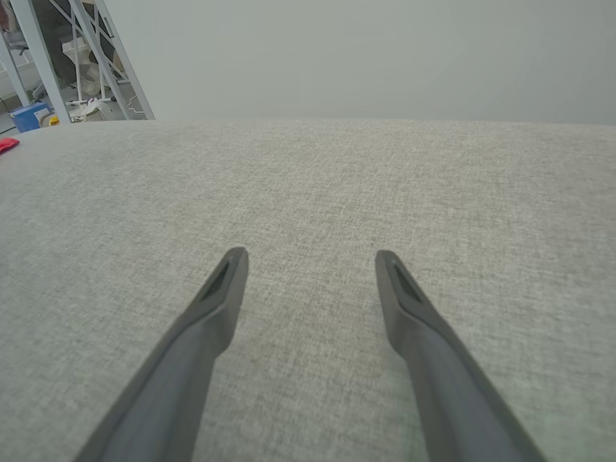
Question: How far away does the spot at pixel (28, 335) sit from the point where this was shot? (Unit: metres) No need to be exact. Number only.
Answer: 0.12

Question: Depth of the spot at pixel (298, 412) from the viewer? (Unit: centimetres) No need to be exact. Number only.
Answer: 8

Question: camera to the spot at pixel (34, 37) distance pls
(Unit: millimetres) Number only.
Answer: 811

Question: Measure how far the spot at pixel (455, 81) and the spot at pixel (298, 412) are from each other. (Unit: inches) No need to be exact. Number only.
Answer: 17

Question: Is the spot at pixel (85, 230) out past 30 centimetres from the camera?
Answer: No.

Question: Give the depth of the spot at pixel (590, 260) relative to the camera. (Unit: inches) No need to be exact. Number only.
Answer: 4

